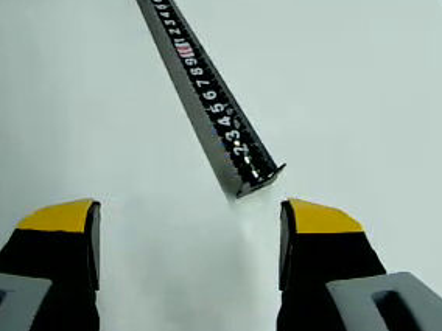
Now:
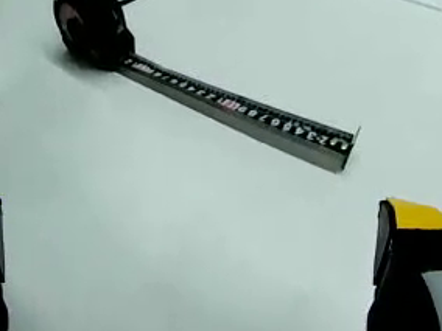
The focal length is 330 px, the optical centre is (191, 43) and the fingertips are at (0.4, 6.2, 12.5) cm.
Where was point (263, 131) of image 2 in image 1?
[192, 97]
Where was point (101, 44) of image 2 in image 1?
out of view
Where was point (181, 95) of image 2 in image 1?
[153, 15]
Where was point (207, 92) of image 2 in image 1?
[176, 25]
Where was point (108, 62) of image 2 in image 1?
out of view
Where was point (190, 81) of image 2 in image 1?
[171, 7]
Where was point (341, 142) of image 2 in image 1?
[256, 166]
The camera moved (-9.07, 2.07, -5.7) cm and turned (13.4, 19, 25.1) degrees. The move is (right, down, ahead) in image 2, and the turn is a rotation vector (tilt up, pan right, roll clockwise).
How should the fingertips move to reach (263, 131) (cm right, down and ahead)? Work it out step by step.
Match in image 1: (192, 97)
Lens distortion: small
Without the rotation = (192, 97) rotated by (-13.4, -19, -25.1) degrees = (122, 203)
Parallax in x = 122 - 263 = -141 px
Pixels from centre = 122 - 191 = -69 px
Depth = (focal length * move right - pixels from centre * move ahead) / parallax = (330 * (-9.07) - (-69) * (-5.7)) / (-141) = (-2993.1 - 393.3) / (-141) = -3386.4 / (-141) = 24.0 cm
Right of the camera ~ 5.5 cm
Down from the camera ~ 6.7 cm
From the fingertips = (right, down, depth) - fingertips = (5.5, 6.7, 24.0) - (0.4, 6.2, 12.5) = (5.1, 0.5, 11.5) cm
Would closing now pinch that exact spot? no
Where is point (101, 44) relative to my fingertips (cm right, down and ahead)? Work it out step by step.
Match in image 1: out of view, so can't triangulate
Depth by eye ~ 31.4 cm
Right of the camera ~ -8.8 cm
Down from the camera ~ 0.1 cm
From the fingertips = (right, down, depth) - fingertips = (-8.8, 0.1, 31.4) - (0.4, 6.2, 12.5) = (-9.2, -6.1, 18.9) cm
Would closing now pinch that exact spot? no
